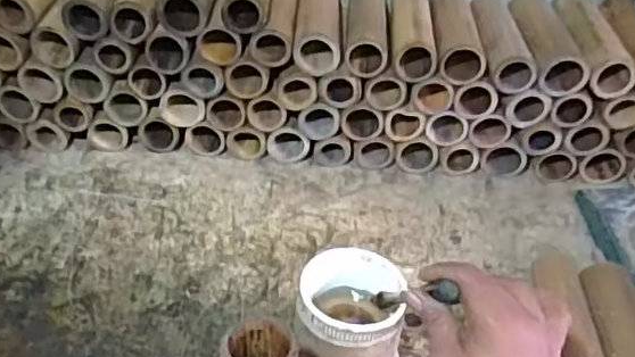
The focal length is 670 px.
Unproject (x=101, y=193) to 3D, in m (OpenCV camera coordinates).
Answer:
(-0.279, 0.020, 0.852)

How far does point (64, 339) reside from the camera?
0.683m

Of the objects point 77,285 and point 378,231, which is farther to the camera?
point 378,231

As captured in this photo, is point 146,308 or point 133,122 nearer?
point 146,308

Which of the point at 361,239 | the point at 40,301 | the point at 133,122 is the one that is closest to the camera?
the point at 40,301

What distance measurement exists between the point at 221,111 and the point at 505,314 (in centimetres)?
55.4

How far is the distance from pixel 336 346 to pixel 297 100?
365mm

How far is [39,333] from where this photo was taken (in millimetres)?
687

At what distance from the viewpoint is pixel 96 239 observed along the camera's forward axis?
2.593ft

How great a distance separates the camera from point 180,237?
800 millimetres

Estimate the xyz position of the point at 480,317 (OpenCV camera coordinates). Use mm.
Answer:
(105, 90, 431)

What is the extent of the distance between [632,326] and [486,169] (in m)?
0.302

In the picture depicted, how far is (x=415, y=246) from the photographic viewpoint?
809 mm

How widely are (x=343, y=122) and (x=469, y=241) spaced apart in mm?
219

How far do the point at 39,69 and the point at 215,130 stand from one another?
235mm

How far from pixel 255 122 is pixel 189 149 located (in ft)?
0.345

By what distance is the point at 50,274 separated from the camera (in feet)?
2.458

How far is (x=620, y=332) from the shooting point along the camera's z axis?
0.670 meters

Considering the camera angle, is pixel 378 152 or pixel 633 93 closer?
pixel 633 93

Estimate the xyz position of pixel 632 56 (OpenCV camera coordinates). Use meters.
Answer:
(0.380, -0.148, 0.830)

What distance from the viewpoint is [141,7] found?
789 mm

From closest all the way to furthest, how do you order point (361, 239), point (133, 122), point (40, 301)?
1. point (40, 301)
2. point (361, 239)
3. point (133, 122)

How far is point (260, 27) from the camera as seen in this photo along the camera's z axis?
2.587 ft
